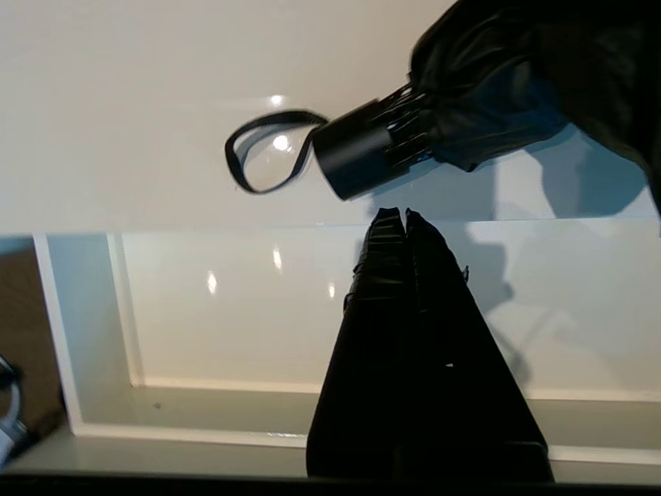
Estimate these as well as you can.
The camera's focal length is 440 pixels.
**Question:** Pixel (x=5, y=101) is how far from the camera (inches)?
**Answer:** 10.9

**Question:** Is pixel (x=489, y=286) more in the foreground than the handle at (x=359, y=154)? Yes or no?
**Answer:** No.

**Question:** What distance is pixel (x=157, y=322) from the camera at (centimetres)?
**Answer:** 43.8

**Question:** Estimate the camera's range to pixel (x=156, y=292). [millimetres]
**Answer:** 430

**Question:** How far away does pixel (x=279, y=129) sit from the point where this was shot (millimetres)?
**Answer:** 246

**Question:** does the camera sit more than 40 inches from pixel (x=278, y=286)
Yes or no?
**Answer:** No.

